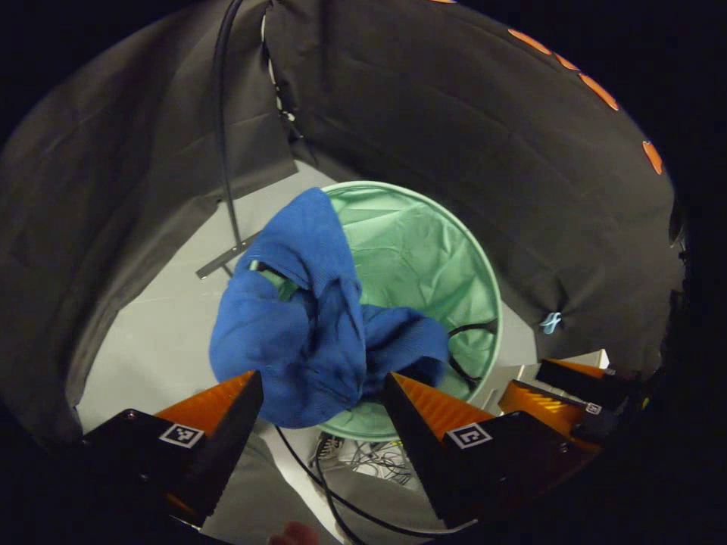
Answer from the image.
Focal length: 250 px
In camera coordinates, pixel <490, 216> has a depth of 28.9 in.
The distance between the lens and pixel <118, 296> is 19.6 in.
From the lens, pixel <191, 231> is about 26.6 in away.
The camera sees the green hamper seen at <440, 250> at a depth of 16.5 in.
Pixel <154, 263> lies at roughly 23.1 in from the camera.
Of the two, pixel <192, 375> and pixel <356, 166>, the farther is pixel <356, 166>.
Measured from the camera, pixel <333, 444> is 17.8 in away.
